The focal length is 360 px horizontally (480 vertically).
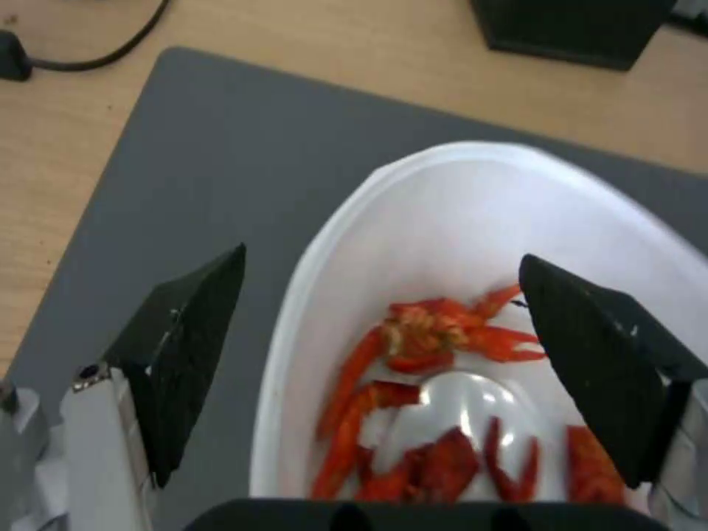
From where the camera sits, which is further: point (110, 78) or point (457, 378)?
point (110, 78)

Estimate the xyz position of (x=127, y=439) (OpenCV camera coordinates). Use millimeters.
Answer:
(-45, 26, 70)

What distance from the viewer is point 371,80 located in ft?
1.188

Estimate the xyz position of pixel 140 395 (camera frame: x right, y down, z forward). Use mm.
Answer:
(-47, 21, 78)

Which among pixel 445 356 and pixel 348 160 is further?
pixel 348 160

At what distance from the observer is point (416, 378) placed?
0.218m

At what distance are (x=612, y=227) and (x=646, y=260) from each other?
2.0 cm

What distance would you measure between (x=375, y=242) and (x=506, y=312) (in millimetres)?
104

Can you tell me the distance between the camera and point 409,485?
17.4cm

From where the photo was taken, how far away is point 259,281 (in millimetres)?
241

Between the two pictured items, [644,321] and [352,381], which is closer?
[644,321]

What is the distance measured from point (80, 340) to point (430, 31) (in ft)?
1.341

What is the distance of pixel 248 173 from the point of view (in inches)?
10.96

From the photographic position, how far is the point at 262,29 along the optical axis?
37.0 centimetres

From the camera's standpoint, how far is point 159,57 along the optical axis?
31.8 centimetres

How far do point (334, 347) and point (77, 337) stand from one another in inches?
5.94

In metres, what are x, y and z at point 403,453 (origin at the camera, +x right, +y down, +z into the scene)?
(0.027, 0.078, 0.199)

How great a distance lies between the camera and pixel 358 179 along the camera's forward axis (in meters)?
0.296

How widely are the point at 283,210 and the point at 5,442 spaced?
0.211 m

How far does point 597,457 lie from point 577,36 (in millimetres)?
372

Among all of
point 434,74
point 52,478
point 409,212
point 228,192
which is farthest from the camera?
point 434,74

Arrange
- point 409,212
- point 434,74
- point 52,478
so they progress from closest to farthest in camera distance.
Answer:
point 52,478, point 409,212, point 434,74

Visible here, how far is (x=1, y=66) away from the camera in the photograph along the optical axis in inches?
10.55
